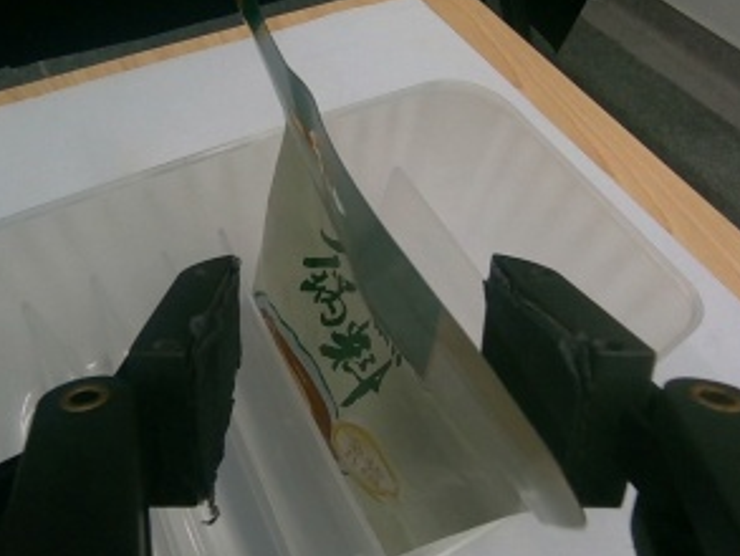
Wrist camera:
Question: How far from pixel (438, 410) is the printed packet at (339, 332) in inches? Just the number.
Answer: 1.7

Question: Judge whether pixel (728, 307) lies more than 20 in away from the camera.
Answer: no

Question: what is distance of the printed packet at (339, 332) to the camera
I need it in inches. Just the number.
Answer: 6.5

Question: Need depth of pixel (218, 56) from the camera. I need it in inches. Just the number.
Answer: 14.1

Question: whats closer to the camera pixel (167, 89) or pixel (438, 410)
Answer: pixel (438, 410)

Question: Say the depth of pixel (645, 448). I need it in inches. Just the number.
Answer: 2.9

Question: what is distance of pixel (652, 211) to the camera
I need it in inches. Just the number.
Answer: 13.7

